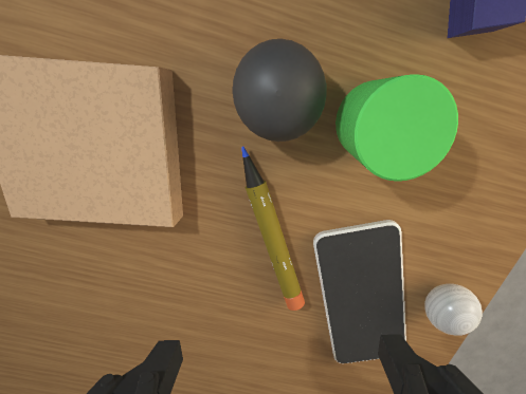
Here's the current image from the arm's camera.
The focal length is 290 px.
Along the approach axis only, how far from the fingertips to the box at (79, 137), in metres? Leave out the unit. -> 0.100
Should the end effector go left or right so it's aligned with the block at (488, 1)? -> right
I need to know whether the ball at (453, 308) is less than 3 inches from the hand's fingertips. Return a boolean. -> False
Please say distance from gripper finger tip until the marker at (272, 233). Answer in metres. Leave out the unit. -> 0.107
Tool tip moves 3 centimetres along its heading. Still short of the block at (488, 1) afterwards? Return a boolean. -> True
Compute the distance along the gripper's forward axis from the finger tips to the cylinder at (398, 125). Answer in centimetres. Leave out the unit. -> 5.3
